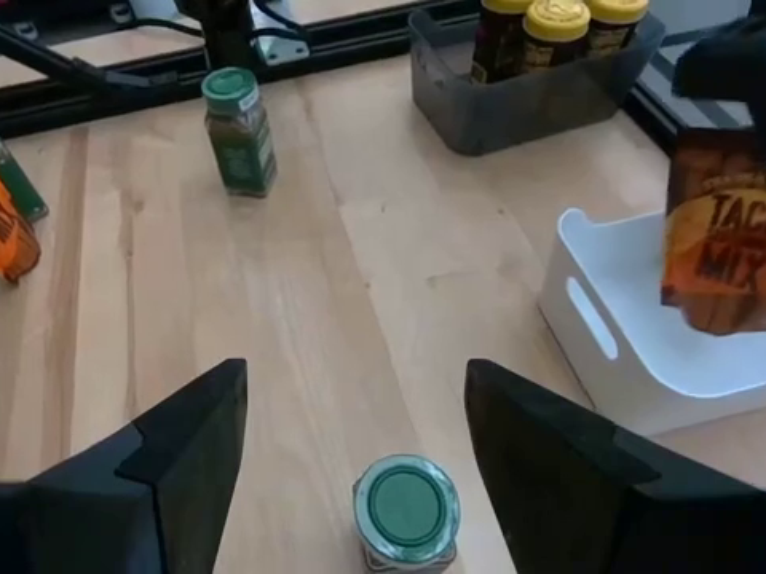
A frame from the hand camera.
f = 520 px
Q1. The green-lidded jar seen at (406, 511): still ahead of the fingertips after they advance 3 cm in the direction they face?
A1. Yep.

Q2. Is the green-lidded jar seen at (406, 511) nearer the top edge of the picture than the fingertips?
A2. Nope.

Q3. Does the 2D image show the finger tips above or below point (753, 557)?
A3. The finger tips appear above point (753, 557) in the 2D image.

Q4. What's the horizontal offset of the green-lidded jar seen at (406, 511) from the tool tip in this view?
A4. Maybe 31 mm to the right.

